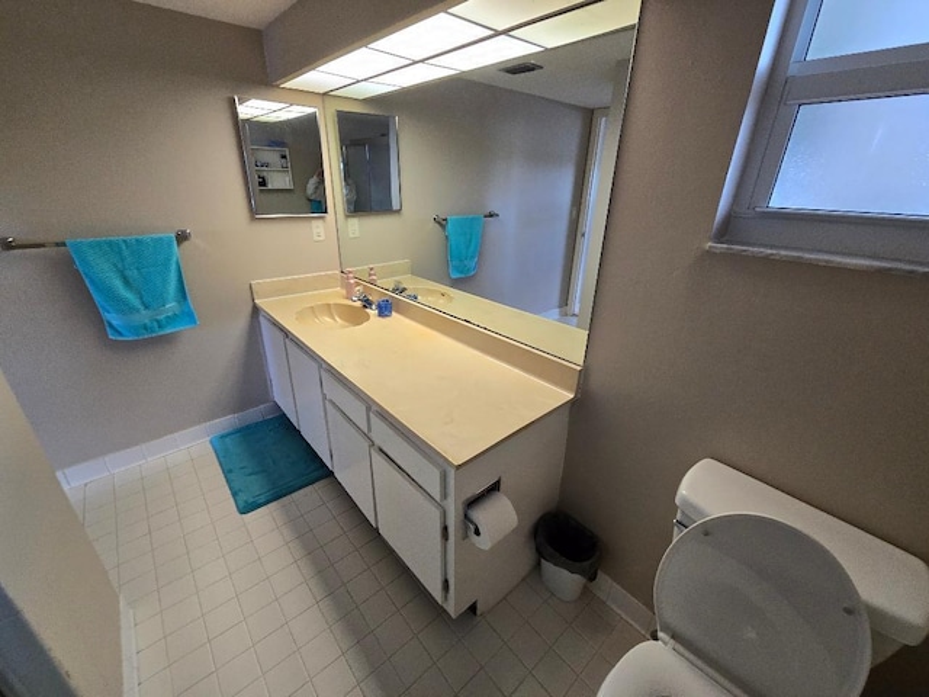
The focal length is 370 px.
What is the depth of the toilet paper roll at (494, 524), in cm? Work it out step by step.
Edge pixels: (468, 535), (512, 504)
Physical span ≈ 16.4 cm
Apparent span = √((512 − 468)² + (535 − 504)²) = 54 px
Distance = focal length × physical span / apparent span = 370 × 16.4 / 54 = 112.4 cm
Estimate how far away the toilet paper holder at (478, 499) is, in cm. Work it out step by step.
Edge pixels: (499, 478), (474, 533)
Physical span ≈ 18.4 cm
Apparent span = √((499 − 474)² + (533 − 478)²) = 60 px
Distance = focal length × physical span / apparent span = 370 × 18.4 / 60 = 113.5 cm
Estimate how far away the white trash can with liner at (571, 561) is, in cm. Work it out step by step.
Edge pixels: (566, 512), (566, 601)
Physical span ≈ 35.2 cm
Apparent span = 601 − 512 = 89 px
Distance = focal length × physical span / apparent span = 370 × 35.2 / 89 = 146.3 cm
